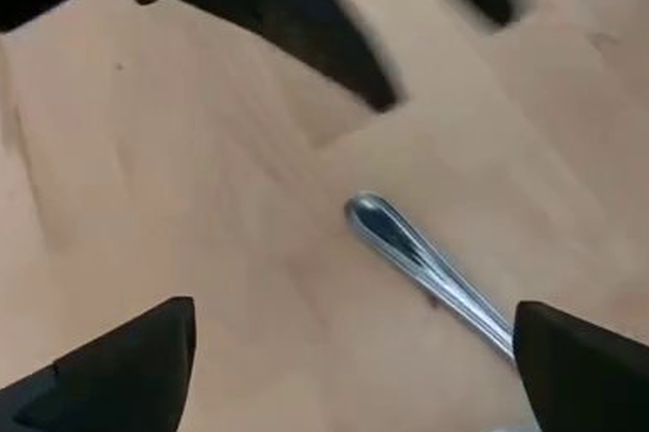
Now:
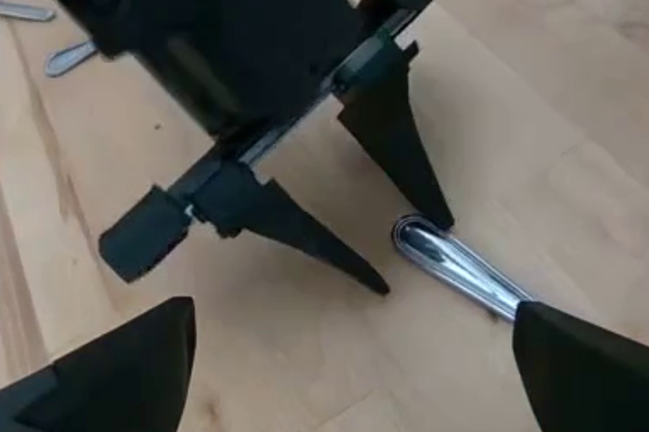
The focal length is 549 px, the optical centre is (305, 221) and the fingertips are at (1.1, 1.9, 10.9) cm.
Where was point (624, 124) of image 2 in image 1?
[580, 132]
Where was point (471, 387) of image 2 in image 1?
[403, 369]
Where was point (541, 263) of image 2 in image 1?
[484, 255]
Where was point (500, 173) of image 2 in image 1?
[458, 163]
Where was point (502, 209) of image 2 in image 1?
[454, 198]
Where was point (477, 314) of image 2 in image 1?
[417, 298]
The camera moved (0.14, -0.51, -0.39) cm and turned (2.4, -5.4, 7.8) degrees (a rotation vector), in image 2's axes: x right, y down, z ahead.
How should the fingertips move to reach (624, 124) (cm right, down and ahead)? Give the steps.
In image 1: (580, 132)
Lens distortion: small
Without the rotation = (580, 132) rotated by (-2.4, 5.4, -7.8) degrees = (631, 110)
Disparity in y = 110 - 124 = -14 px
Pixels from centre = 110 - 221 = -111 px
Depth = (focal length × move down - pixels from centre × move ahead) / disparity = (549 × (-0.51) - (-111) × (-0.39)) / (-14) = (-279.99 - 43.29) / (-14) = -323.28 / (-14) = 23.1 cm
Right of the camera = (x - centre x) × depth / focal length = (624 - 305) × 23.1 / 549 = 13.4 cm
Down from the camera = (y - centre y) × depth / focal length = (124 - 221) × 23.1 / 549 = -4.1 cm
From the fingertips = (right, down, depth) - fingertips = (13.4, -4.1, 23.1) - (1.1, 1.9, 10.9) = (12.3, -6.0, 12.2) cm
Between the fingers? no
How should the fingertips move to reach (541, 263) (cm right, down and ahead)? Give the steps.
In image 1: (484, 255)
Lens distortion: small
Without the rotation = (484, 255) rotated by (-2.4, 5.4, -7.8) degrees = (548, 251)
Disparity in y = 251 - 263 = -12 px
Pixels from centre = 251 - 221 = 30 px
Depth = (focal length × move down - pixels from centre × move ahead) / disparity = (549 × (-0.51) - 30 × (-0.39)) / (-12) = (-279.99 - (-11.7)) / (-12) = -268.29 / (-12) = 22.4 cm
Right of the camera = (x - centre x) × depth / focal length = (541 - 305) × 22.4 / 549 = 9.6 cm
Down from the camera = (y - centre y) × depth / focal length = (263 - 221) × 22.4 / 549 = 1.7 cm
From the fingertips = (right, down, depth) - fingertips = (9.6, 1.7, 22.4) - (1.1, 1.9, 10.9) = (8.5, -0.2, 11.5) cm
Between the fingers? no
